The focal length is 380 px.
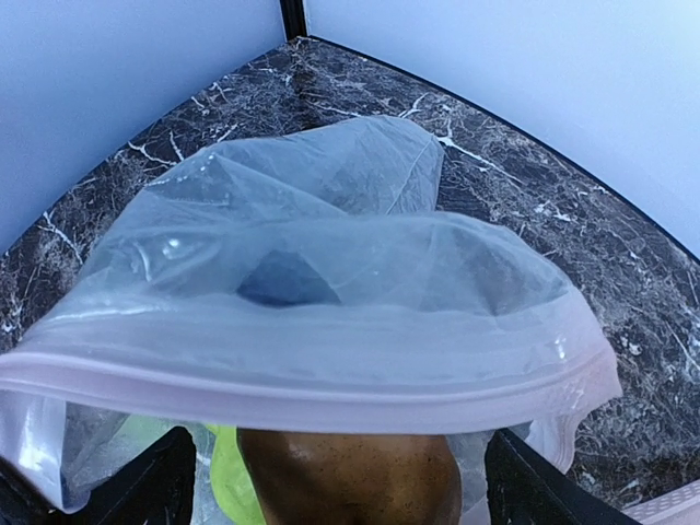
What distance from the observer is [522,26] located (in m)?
0.34

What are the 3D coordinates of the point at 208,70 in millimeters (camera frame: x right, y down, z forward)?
(-212, -310, 523)

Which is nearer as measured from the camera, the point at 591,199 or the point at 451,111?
the point at 591,199

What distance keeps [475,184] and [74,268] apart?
464 millimetres

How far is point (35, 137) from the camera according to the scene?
37.7 centimetres

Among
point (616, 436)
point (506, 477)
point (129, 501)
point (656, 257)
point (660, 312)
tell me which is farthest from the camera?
point (656, 257)

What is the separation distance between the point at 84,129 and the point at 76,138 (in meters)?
0.02

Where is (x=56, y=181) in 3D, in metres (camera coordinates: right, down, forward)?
(-0.423, -0.123, 0.439)

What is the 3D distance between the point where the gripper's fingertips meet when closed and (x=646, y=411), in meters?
0.33

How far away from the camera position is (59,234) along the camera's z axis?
39.1 centimetres

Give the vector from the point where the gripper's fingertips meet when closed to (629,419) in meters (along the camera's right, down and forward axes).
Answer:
(0.258, 0.088, 0.152)

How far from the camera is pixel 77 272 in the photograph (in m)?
0.36

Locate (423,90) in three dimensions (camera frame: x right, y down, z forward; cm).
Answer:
(11.4, -23.6, 46.6)

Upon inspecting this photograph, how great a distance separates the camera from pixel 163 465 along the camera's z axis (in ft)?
0.24

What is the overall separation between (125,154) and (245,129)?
18.2cm

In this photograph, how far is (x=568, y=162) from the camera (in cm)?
39.7

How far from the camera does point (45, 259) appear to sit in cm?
37.3

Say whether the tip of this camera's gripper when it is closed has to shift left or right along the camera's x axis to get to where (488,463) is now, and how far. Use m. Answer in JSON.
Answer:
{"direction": "right", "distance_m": 0.042}

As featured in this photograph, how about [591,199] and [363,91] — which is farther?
[363,91]

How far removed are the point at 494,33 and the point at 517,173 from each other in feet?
0.60

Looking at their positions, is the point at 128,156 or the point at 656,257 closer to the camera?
the point at 656,257

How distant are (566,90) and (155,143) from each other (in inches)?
21.00

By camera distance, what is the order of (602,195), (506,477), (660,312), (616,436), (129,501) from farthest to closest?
(602,195)
(660,312)
(616,436)
(506,477)
(129,501)

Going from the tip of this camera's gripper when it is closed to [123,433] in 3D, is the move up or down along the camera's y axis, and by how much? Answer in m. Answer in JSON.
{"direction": "down", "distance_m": 0.096}

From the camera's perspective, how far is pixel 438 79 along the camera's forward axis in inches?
19.40

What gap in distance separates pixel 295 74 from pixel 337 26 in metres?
0.14

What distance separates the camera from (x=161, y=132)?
46.6 cm
